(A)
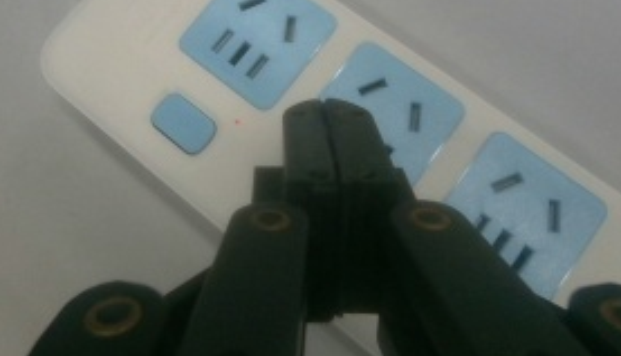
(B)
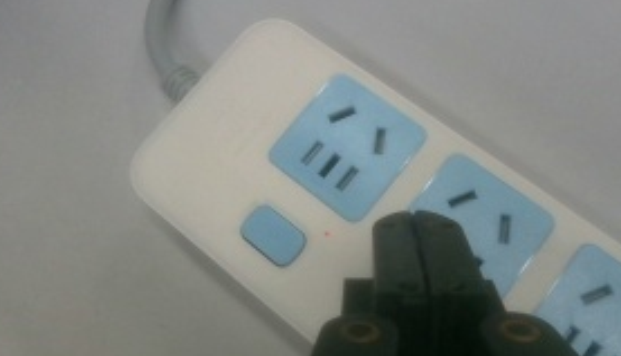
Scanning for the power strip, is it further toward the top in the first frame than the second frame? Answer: yes
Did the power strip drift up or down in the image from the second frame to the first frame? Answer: up
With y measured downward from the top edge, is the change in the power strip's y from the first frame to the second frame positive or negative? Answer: positive
